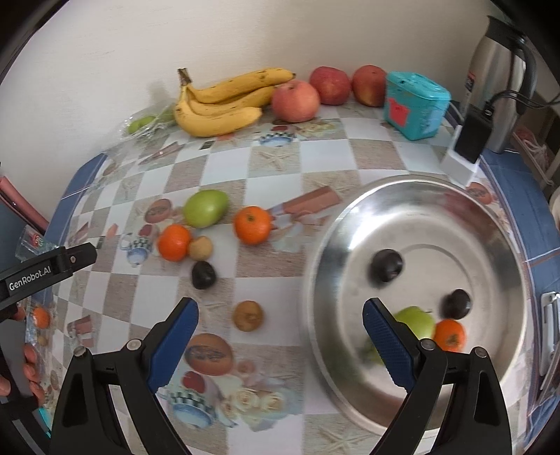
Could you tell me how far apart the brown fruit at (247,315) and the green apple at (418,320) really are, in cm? about 12.9 cm
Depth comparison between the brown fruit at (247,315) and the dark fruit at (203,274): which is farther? the dark fruit
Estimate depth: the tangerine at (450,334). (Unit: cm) about 11.1 cm
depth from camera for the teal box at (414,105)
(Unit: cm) about 19.3 cm
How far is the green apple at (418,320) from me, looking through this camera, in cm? about 12.0 cm
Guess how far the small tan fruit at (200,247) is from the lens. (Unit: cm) about 20.0 cm
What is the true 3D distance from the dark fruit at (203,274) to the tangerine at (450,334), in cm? about 21.4 cm
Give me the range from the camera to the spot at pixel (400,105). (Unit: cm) about 21.6 cm
